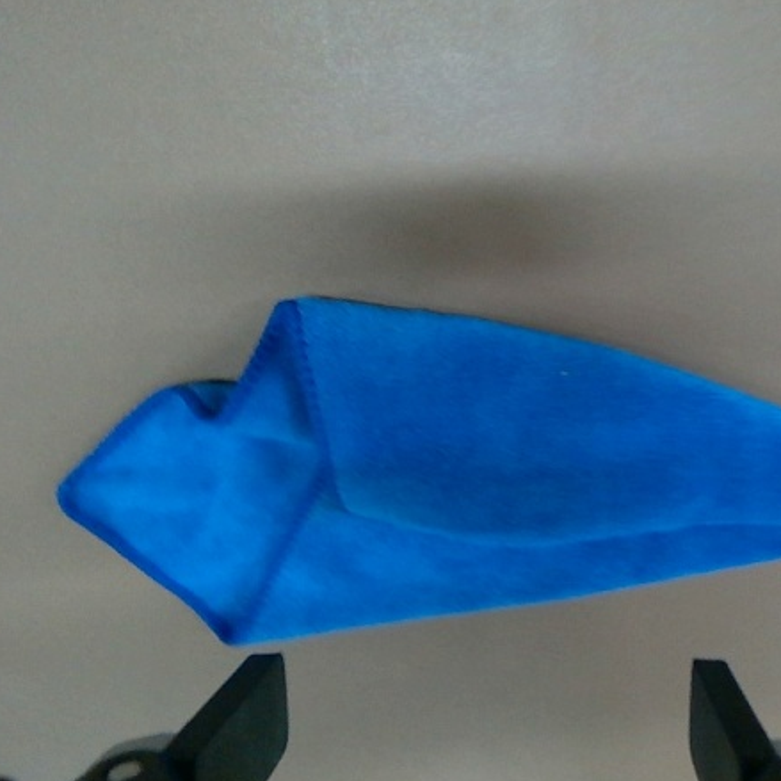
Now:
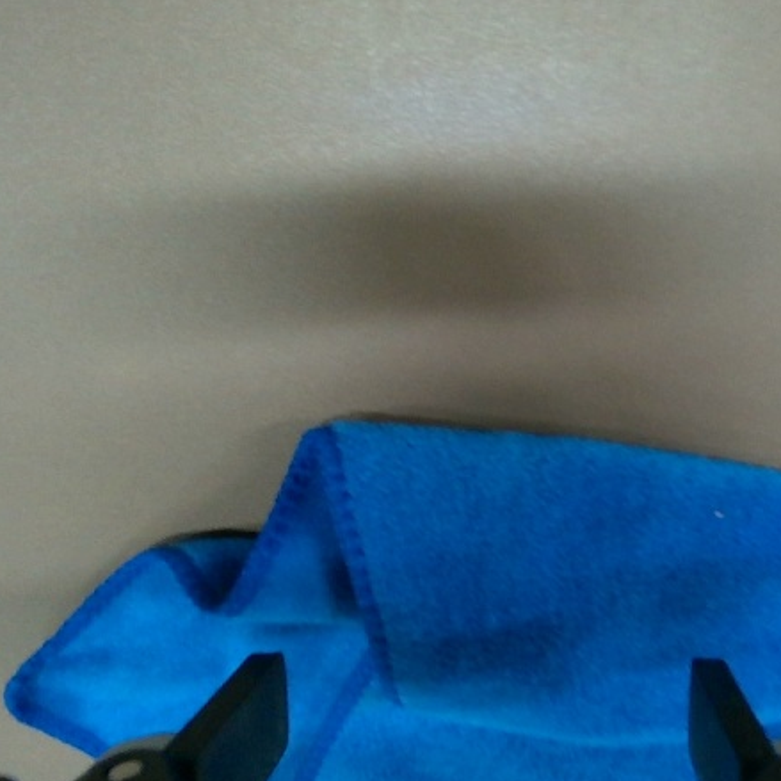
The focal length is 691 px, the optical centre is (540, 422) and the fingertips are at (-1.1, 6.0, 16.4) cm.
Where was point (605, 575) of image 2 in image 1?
[484, 413]
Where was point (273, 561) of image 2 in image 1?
[253, 388]
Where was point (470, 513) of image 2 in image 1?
[388, 360]
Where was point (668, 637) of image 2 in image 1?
[530, 461]
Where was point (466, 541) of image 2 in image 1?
[385, 378]
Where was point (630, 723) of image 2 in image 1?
[504, 524]
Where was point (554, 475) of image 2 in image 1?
[447, 340]
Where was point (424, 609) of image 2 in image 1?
[354, 423]
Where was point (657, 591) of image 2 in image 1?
[521, 427]
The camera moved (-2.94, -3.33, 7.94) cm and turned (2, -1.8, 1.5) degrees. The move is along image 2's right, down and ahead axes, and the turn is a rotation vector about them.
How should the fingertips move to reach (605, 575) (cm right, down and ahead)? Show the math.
In image 1: (484, 413)
Lens distortion: small
Corrected for the turn = (484, 413) rotated by (-2, 1.8, -1.5) degrees = (506, 438)
Shift in y = 438 - 575 = -137 px
Pixels from centre = 438 - 422 = 16 px
Depth = (focal length * move down - pixels from centre * move ahead) / shift = (691 * (-3.33) - 16 * 7.94) / (-137) = (-2301.03 - 127.04) / (-137) = -2428.07 / (-137) = 17.7 cm
Right of the camera = (x - centre x) * depth / focal length = (605 - 540) * 17.7 / 691 = 1.7 cm
Down from the camera = (y - centre y) * depth / focal length = (575 - 422) * 17.7 / 691 = 3.9 cm
Offset = (right, down, depth) - fingertips = (1.7, 3.9, 17.7) - (-1.1, 6.0, 16.4) = (2.8, -2.1, 1.3) cm
Is that point where the fingertips would close? no
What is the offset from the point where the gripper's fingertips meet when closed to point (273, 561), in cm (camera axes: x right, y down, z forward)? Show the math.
In image 1: (253, 388)
Lens distortion: small
Corrected for the turn = (253, 388) rotated by (-2, 1.8, -1.5) degrees = (278, 420)
Shift in y = 420 - 561 = -141 px
Pixels from centre = 420 - 422 = -2 px
Depth = (focal length * move down - pixels from centre * move ahead) / shift = (691 * (-3.33) - (-2) * 7.94) / (-141) = (-2301.03 - (-15.88)) / (-141) = -2285.15 / (-141) = 16.2 cm
Right of the camera = (x - centre x) * depth / focal length = (273 - 540) * 16.2 / 691 = -6.3 cm
Down from the camera = (y - centre y) * depth / focal length = (561 - 422) * 16.2 / 691 = 3.3 cm
Offset = (right, down, depth) - fingertips = (-6.3, 3.3, 16.2) - (-1.1, 6.0, 16.4) = (-5.2, -2.7, -0.2) cm
Is that point where the fingertips would close? no
